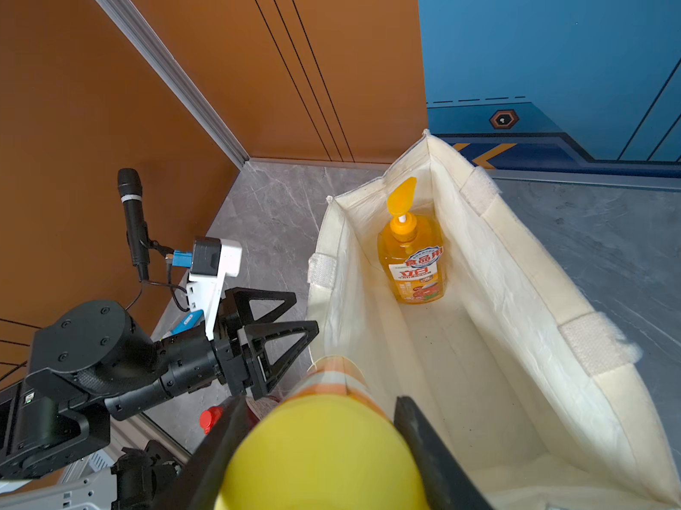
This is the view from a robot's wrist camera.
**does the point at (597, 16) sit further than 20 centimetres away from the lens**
yes

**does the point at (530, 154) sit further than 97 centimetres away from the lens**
no

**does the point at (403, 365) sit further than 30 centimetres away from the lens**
yes

